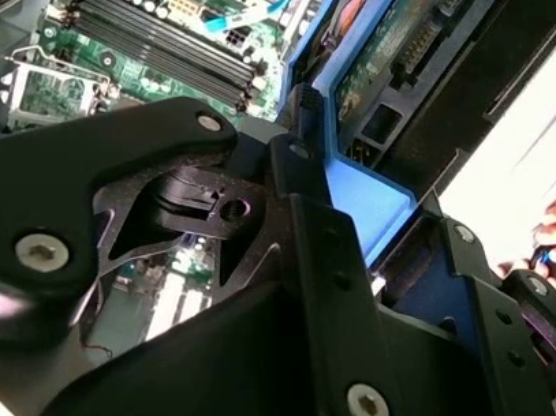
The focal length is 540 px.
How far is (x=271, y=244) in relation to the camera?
99 mm

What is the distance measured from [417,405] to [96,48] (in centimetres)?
38.4

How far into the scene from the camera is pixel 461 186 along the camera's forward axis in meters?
0.46

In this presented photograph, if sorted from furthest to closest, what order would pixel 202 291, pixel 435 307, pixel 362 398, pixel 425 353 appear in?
pixel 202 291, pixel 435 307, pixel 425 353, pixel 362 398

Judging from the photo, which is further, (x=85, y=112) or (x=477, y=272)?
(x=85, y=112)

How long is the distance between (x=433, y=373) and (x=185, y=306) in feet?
1.37

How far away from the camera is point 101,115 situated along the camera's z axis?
0.10 metres

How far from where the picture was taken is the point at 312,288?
79 millimetres

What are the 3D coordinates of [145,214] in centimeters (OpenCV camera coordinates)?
(-2.6, 0.1, 11.1)

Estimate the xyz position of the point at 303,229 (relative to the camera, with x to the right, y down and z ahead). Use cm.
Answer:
(0.4, 0.4, 9.0)

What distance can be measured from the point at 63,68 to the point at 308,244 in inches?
14.49

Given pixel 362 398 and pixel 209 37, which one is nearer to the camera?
pixel 362 398

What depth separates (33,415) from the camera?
0.06 metres

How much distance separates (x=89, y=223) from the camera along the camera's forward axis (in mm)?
74

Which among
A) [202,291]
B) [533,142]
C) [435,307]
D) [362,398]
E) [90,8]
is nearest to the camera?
[362,398]

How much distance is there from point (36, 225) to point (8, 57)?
0.37 metres

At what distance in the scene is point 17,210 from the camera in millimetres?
70

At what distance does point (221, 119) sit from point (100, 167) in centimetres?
3.6

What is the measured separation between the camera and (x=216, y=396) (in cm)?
6.6

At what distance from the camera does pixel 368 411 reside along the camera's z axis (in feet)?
0.22

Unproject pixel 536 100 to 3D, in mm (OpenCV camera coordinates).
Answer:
(207, -86, 415)

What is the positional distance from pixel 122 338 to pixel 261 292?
0.36 m

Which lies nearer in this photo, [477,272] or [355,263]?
[355,263]
